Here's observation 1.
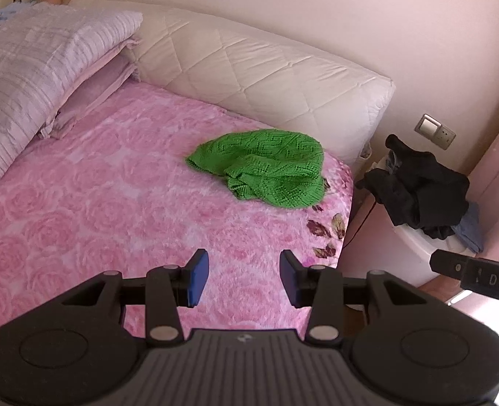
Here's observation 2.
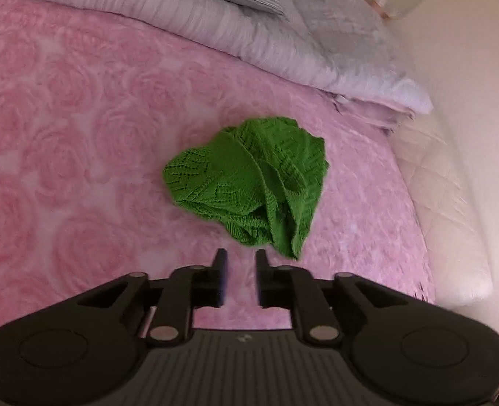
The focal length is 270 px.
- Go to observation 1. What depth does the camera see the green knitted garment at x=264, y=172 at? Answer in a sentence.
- The depth is 61.7 centimeters.
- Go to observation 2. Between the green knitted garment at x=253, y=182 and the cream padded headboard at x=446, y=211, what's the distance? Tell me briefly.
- Around 97.7 centimeters, point to point.
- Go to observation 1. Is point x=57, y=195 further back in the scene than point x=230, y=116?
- no
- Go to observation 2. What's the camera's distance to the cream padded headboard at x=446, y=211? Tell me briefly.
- Estimated at 91.0 centimeters.
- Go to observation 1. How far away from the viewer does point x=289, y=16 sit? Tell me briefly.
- About 76.5 centimeters from the camera.
